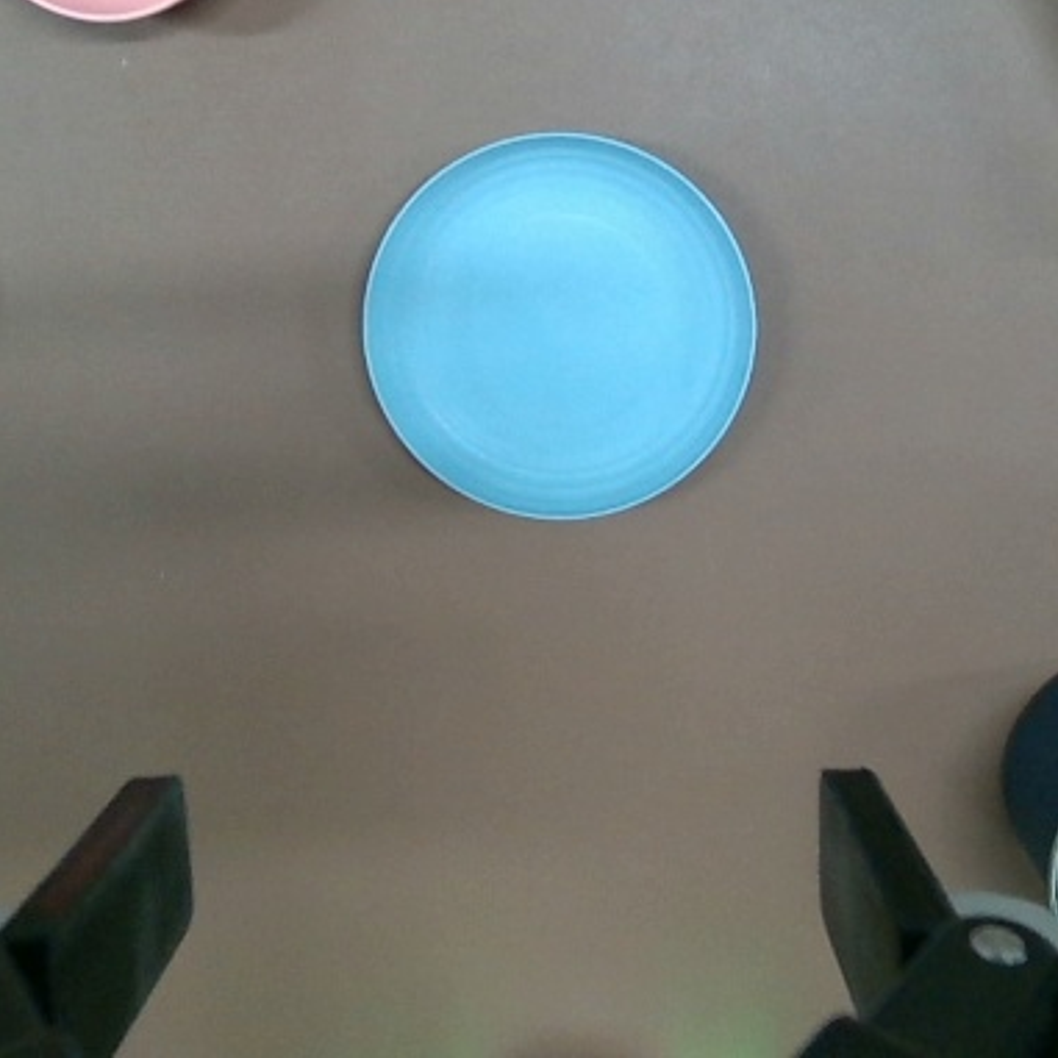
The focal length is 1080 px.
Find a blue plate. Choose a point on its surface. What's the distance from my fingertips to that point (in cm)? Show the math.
Where the fingertips would meet: at (508, 787), depth ~ 16.4 cm
Blue plate: at (556, 309), depth ~ 56.5 cm
Ahead = object depth - fingertip depth = 56.5 - 16.4 = 40.1 cm
Right of the fingertips ~ -0.1 cm
Down from the fingertips ~ -10.5 cm
Distance = sqrt(ahead**2 + right**2 + down**2) = sqrt(40.1**2 + (-0.1)**2 + (-10.5)**2) = 41.5 cm
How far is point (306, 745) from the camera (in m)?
0.63
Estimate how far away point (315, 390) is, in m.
0.58
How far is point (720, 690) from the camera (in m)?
0.61
